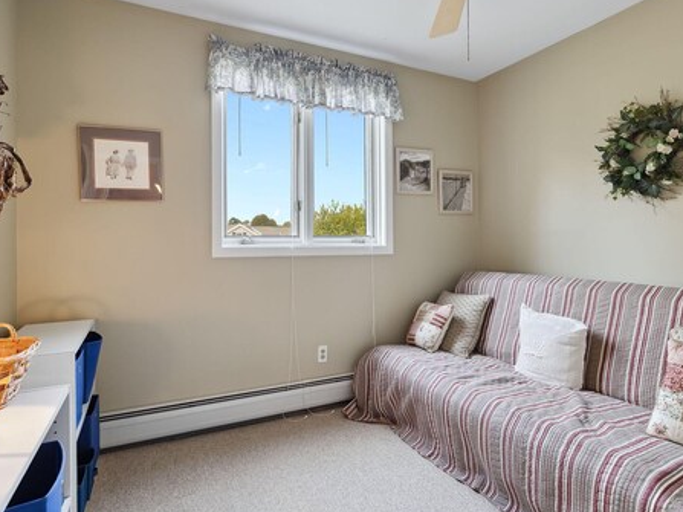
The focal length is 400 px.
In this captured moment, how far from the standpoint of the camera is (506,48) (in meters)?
2.87

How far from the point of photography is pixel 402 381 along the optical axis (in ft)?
8.33

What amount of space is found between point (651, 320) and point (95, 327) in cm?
300

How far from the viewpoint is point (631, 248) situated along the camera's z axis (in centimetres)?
243

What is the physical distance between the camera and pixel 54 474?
4.18ft

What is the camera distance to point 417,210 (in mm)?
3248

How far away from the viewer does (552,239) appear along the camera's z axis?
9.56 ft

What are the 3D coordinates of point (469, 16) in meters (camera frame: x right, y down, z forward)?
(0.80, -1.50, 2.45)

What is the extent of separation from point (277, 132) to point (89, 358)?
1766 millimetres

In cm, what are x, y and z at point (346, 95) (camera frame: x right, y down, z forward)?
(4, -116, 286)

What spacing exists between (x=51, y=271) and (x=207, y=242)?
816 mm

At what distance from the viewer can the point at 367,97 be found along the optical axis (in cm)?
293

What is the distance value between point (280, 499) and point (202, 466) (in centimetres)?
53

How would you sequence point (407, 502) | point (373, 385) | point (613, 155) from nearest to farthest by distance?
point (407, 502)
point (613, 155)
point (373, 385)

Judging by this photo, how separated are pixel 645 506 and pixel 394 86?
2781mm

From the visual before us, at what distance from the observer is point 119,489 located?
2.03m

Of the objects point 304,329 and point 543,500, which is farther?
point 304,329

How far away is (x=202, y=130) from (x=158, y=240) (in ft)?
2.41

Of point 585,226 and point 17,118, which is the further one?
point 585,226

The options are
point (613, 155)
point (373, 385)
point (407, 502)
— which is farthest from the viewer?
point (373, 385)

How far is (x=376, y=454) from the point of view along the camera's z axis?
234 cm

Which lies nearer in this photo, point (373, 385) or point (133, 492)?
point (133, 492)

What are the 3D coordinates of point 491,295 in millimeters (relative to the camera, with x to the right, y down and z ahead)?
(1098, 283, 2937)
